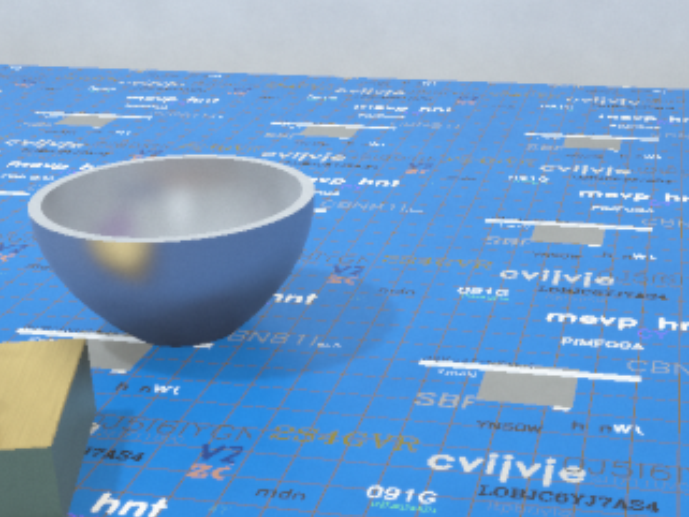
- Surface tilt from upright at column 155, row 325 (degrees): 40°
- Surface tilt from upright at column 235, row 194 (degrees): 16°
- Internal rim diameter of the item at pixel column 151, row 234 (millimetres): 102 millimeters
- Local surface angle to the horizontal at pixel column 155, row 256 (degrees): 84°
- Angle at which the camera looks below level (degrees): 21°
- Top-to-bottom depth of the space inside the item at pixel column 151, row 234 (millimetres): 53 millimeters
